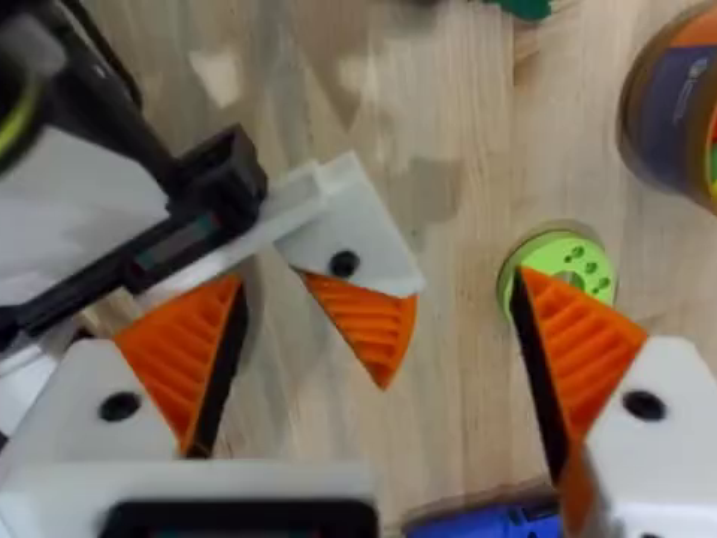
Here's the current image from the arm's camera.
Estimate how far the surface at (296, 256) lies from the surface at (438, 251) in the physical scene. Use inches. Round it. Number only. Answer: 9
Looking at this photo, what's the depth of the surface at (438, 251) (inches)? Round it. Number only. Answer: 16
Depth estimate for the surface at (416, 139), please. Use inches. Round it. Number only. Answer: 15
